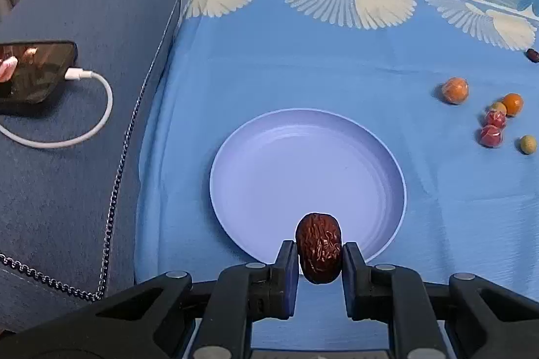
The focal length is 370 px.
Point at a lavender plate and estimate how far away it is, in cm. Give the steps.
Location: (287, 165)
Endpoints: (209, 187), (404, 182)
Size in pixels = √((404 − 209)² + (187 − 182)²) = 195 px
Actual size ≈ 20.2 cm
Depth = focal length × actual size ÷ size in pixels = 370 × 20.2 ÷ 195 = 38.3 cm
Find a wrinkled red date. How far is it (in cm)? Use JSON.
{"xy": [317, 235], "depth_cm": 14.8}
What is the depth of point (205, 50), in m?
0.496
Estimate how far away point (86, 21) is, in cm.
29.0
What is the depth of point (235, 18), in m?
0.558
